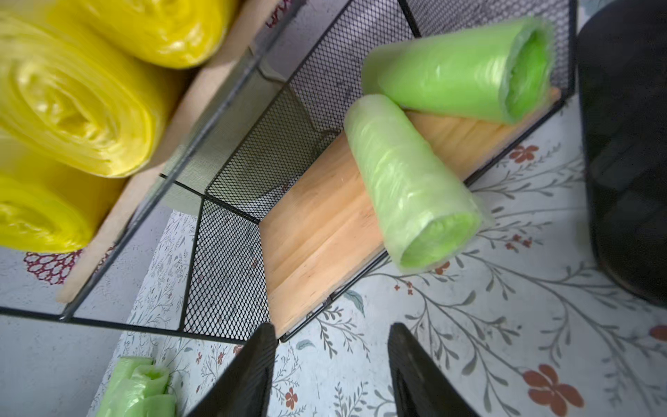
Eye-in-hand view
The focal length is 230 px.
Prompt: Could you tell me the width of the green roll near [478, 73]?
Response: 54 millimeters

